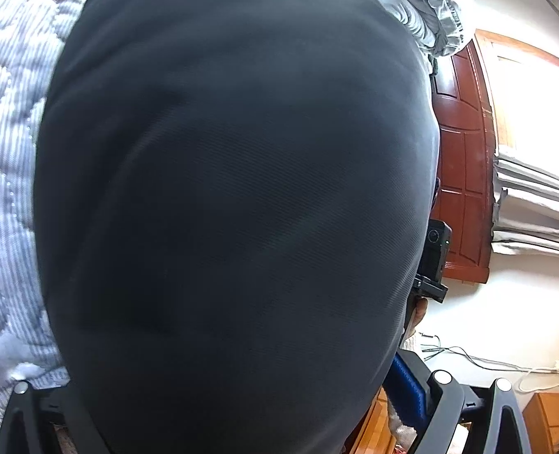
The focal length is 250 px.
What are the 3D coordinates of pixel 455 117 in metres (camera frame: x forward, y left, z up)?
(1.063, -0.993, 0.640)

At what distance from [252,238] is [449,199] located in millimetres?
1423

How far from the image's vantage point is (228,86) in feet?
0.144

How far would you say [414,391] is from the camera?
0.060 metres

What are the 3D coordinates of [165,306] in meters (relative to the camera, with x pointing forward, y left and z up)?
(0.044, 0.022, -0.015)

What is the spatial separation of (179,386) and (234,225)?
0.119 ft

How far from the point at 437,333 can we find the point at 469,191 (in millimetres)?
888

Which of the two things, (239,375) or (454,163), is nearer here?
(239,375)

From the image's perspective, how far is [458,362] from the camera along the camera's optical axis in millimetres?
1177

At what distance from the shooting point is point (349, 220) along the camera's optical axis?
0.169ft

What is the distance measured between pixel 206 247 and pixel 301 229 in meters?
0.018

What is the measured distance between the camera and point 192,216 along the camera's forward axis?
0.044 metres

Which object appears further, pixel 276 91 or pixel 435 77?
pixel 435 77

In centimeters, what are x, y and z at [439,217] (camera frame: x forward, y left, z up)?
(115.1, -85.6, 7.3)

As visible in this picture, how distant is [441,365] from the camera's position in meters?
1.219

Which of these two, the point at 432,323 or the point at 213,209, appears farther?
the point at 432,323

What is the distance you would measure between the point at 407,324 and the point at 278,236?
380 millimetres

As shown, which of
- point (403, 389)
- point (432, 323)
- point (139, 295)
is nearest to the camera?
point (139, 295)

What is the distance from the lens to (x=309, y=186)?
48mm

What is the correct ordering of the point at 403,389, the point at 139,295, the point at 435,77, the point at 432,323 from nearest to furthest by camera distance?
the point at 139,295 < the point at 403,389 < the point at 435,77 < the point at 432,323

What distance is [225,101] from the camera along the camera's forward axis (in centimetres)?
4.4

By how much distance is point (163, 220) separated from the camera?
0.043m

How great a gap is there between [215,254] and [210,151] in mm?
19
